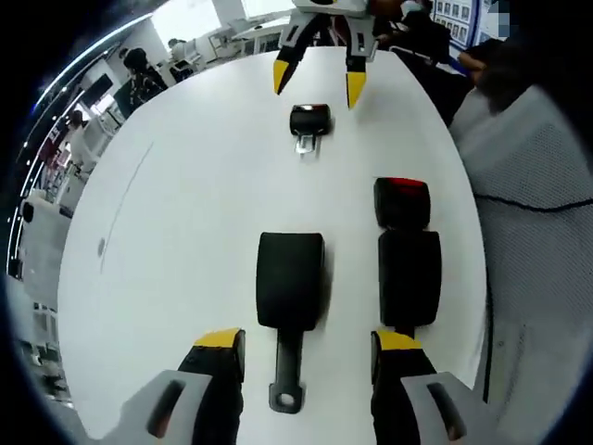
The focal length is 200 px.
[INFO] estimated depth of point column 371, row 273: 6.4in
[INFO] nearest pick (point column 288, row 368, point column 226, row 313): point column 288, row 368
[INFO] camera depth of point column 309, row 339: 5.9in
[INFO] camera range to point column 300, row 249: 5.7in
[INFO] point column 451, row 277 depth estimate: 5.8in
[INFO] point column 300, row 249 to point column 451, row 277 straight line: 5.8in
